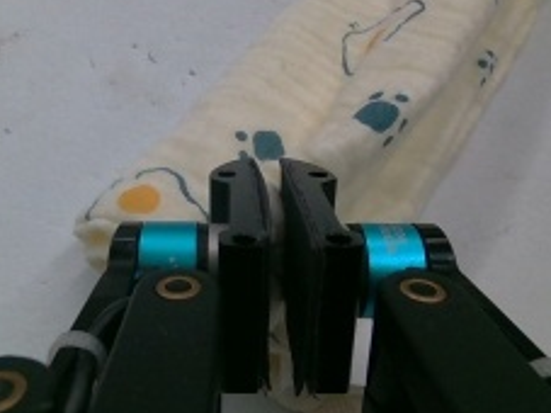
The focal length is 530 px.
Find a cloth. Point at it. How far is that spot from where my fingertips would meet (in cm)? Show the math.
Where the fingertips would meet: pixel (264, 209), depth ≈ 11.2 cm
Cloth: pixel (367, 78), depth ≈ 14.7 cm
Forward = object depth - fingertip depth = 14.7 - 11.2 = 3.5 cm
Right of the fingertips ≈ 3.3 cm
Down from the fingertips ≈ -3.5 cm
Total distance = sqrt(forward^2 + right^2 + down^2) = sqrt(3.5^2 + 3.3^2 + (-3.5)^2) = 5.9 cm
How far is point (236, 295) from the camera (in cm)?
7.8
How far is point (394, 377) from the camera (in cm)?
6.7
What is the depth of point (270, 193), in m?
0.105
